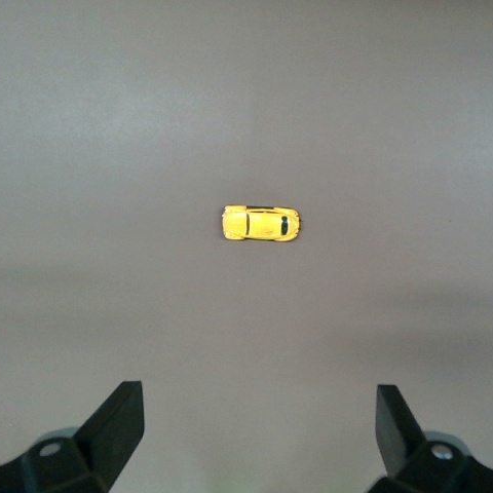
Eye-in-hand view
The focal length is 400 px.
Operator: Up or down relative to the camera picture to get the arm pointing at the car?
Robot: Up
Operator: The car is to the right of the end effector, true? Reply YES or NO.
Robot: NO
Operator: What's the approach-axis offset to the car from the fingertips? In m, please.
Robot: 0.376 metres
